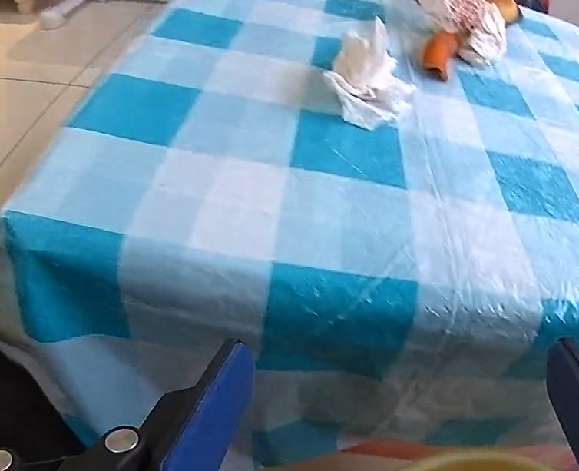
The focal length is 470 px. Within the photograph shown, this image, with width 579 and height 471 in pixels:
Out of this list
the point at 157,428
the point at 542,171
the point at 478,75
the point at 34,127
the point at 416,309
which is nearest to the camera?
the point at 157,428

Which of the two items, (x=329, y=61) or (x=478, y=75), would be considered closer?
(x=329, y=61)

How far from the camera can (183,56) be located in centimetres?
27.2

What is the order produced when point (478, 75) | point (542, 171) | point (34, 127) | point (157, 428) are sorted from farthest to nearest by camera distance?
point (34, 127)
point (478, 75)
point (542, 171)
point (157, 428)

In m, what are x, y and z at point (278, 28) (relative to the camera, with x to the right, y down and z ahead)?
(-0.013, -0.151, 0.326)

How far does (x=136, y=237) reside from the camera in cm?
16.8

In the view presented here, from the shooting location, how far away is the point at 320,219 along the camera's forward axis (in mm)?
189

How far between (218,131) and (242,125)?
1.3 centimetres

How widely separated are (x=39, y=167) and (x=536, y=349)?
22.6 cm

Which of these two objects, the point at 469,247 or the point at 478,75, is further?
the point at 478,75

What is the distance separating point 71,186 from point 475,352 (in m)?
0.178

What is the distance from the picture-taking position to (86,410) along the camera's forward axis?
19.9 cm

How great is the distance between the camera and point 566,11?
1189mm

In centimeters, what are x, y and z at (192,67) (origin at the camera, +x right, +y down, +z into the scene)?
(-6.1, -9.7, 26.5)

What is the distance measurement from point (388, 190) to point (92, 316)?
0.139 meters

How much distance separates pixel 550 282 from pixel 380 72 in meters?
0.145

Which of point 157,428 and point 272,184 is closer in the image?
point 157,428

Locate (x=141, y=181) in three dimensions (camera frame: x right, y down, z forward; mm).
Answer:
(-62, -21, 189)

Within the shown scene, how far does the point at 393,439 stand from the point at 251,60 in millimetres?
247

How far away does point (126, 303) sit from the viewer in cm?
17.3

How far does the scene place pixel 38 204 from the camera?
0.171 meters

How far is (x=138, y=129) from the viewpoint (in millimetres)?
213

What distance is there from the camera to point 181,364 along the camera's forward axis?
0.640ft
